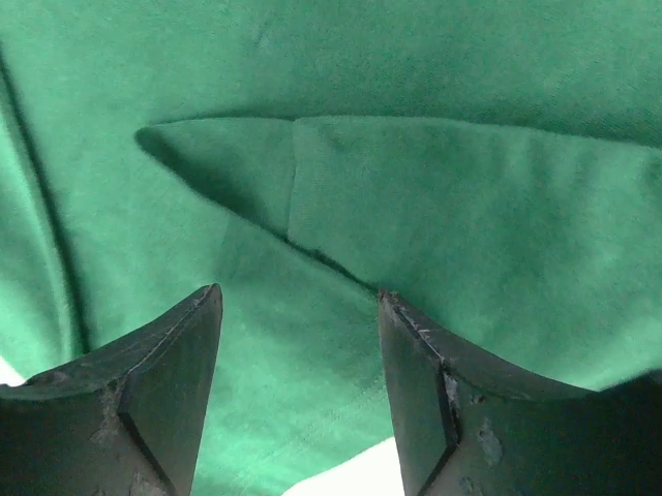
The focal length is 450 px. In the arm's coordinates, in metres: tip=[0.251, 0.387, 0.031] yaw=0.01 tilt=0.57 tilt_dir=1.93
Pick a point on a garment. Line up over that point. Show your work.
Garment: pixel (470, 154)
Going straight down, the gripper lands at: (305, 285)
Error right in the image ≈ 0.050 m
Error up in the image ≈ 0.048 m
Image right, in the arm's axes = (cos(yaw), sin(yaw)) = (cos(0.01), sin(0.01)) = (1.000, 0.010)
Image up, in the arm's axes = (-sin(yaw), cos(yaw)) = (-0.010, 1.000)
Move = error right × image right + error up × image up = 0.050 × (1.000, 0.010) + 0.048 × (-0.010, 1.000) = (0.050, 0.049) m
New position = tip + move = (0.251, 0.387) + (0.050, 0.049) = (0.301, 0.436) m
Distance to move = √(0.050² + 0.049²) = 0.070 m
Lined up to begin with (within 0.02 m)? 0.070 ≥ 0.02, so no
